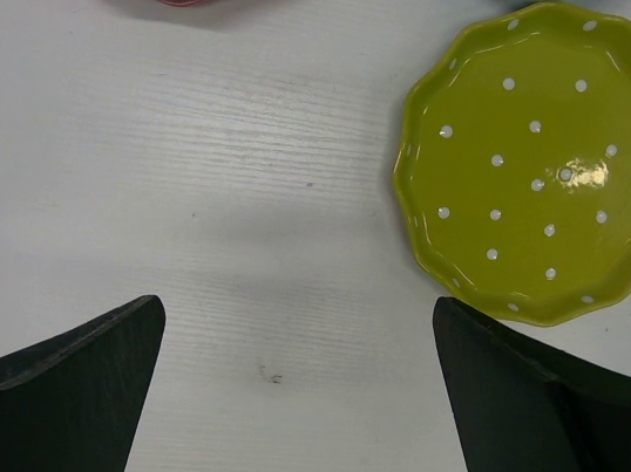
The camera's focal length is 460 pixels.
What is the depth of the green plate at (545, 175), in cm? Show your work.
Physical size ~ 18.9 cm
Opposite edges: (519, 320), (574, 7)
Size in the image = sqrt((574 - 519)**2 + (320 - 7)**2) = 318 px
Depth = focal length * physical size / size in the image = 460 * 18.9 / 318 = 27.3 cm
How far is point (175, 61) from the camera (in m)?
0.272
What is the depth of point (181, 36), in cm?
27.1
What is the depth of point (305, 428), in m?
0.309
